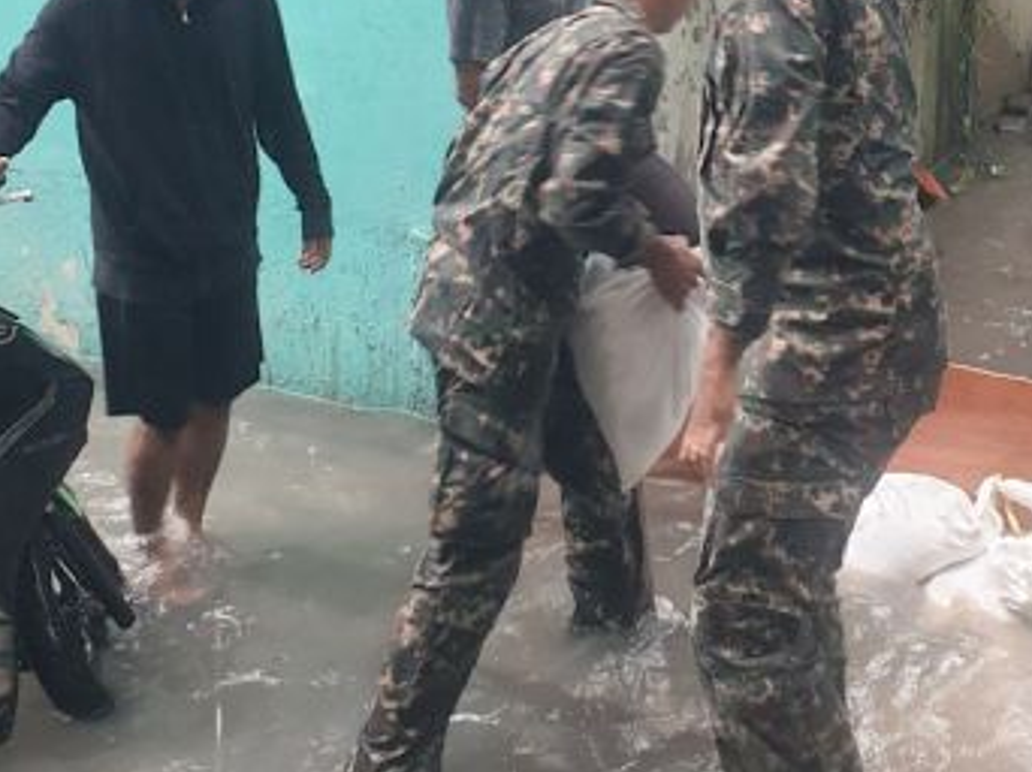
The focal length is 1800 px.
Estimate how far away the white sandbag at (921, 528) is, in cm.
460.2
